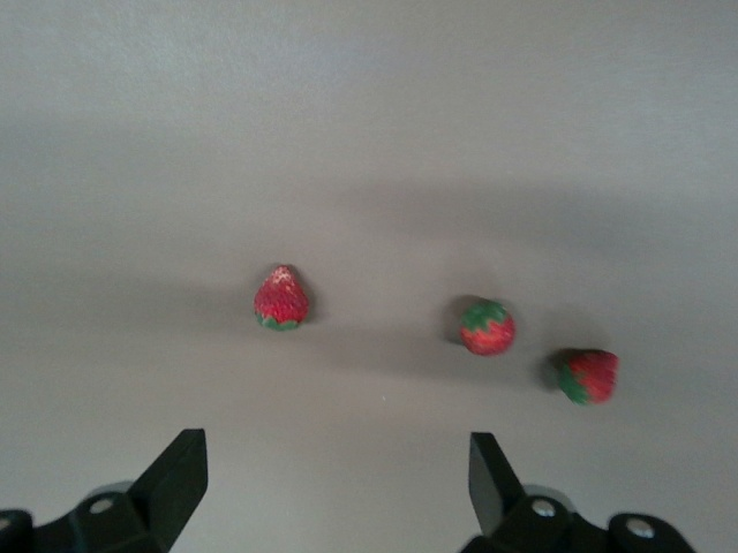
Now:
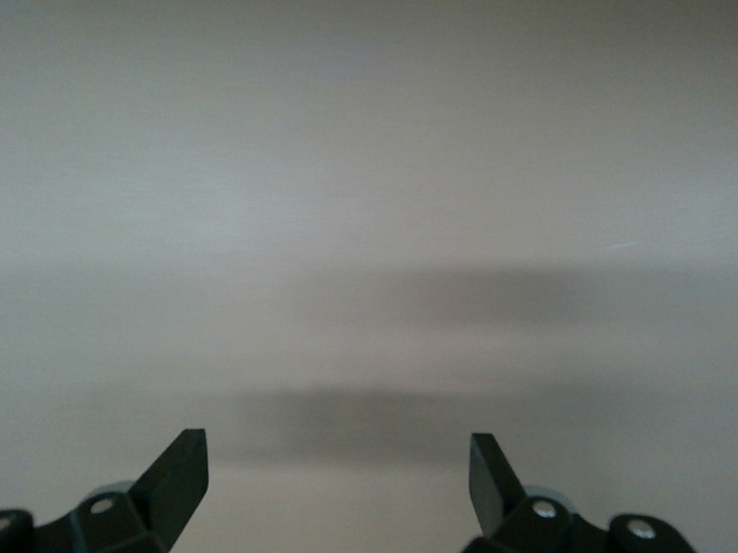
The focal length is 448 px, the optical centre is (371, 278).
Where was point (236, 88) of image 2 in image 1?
out of view
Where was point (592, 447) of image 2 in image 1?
[175, 190]
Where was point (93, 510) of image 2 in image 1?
on the gripper
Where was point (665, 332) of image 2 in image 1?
[235, 84]
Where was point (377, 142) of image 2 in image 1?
out of view
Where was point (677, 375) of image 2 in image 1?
[248, 129]
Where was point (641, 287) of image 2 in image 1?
[209, 33]
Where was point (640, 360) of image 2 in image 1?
[213, 110]
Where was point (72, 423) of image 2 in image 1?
out of view
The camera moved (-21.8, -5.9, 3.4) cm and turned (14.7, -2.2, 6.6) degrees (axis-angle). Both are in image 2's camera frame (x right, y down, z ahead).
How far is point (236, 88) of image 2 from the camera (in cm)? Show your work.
In image 1: out of view, so can't triangulate
Depth ≈ 21.6 cm
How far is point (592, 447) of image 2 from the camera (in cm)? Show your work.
In image 1: (175, 190)
Lens distortion: small
Corrected for the turn = (175, 190) rotated by (-14.7, 2.2, -6.6) degrees = (195, 328)
Parallax in x = 195 - 592 = -397 px
Pixels from centre = 195 - 371 = -176 px
Depth = (focal length * move right - pixels from centre * move ahead) / parallax = (448 * (-21.8) - (-176) * 3.4) / (-397) = (-9766.4 - (-598.4)) / (-397) = -9168 / (-397) = 23.1 cm
